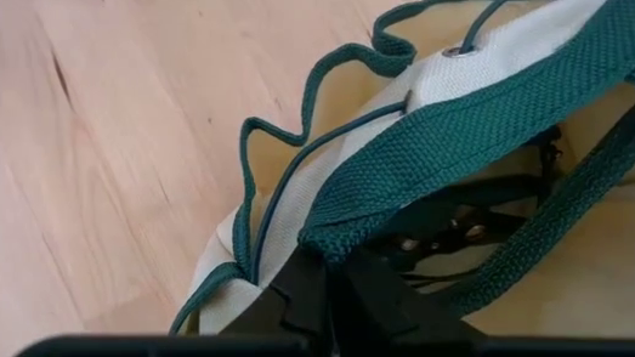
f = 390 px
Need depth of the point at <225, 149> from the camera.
~21.0 cm.
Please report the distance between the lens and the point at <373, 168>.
~9.4 cm.
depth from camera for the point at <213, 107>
~21.1 cm.
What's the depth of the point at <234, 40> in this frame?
~21.5 cm.
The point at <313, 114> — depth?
~22.3 cm.
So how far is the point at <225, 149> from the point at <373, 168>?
~13.3 cm.
